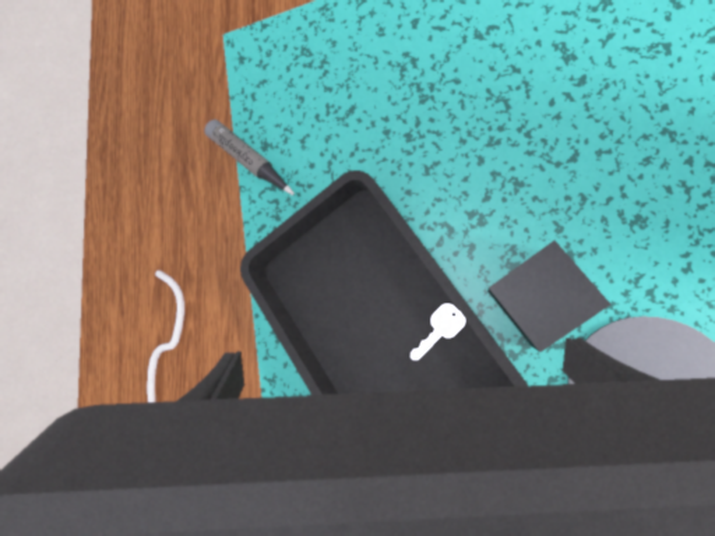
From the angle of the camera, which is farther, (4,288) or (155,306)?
(4,288)

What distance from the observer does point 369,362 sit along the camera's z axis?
1.079 feet

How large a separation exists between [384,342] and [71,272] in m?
1.294

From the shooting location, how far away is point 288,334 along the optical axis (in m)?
0.325

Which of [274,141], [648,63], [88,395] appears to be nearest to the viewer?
[648,63]

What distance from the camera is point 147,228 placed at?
406 millimetres

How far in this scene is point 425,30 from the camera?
13.68 inches

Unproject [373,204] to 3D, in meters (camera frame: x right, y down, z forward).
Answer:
(0.013, -0.051, 0.341)

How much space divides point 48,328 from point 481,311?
1.416m

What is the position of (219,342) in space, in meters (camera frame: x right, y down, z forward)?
(-0.120, 0.065, 0.371)

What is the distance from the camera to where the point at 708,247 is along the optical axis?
27.7 cm

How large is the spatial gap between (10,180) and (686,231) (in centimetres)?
176.8

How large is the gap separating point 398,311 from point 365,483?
0.917 ft

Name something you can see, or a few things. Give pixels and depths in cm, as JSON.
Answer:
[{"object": "key", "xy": [441, 327], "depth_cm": 31.3}, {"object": "marker", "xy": [245, 154], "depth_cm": 36.3}, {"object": "tray", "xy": [366, 299], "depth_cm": 33.5}, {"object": "block", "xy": [548, 296], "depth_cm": 25.6}]

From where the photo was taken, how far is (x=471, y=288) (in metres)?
0.316

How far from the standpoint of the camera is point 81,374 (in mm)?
410

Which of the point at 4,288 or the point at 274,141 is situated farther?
the point at 4,288

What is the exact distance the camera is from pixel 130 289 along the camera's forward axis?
40.4 cm
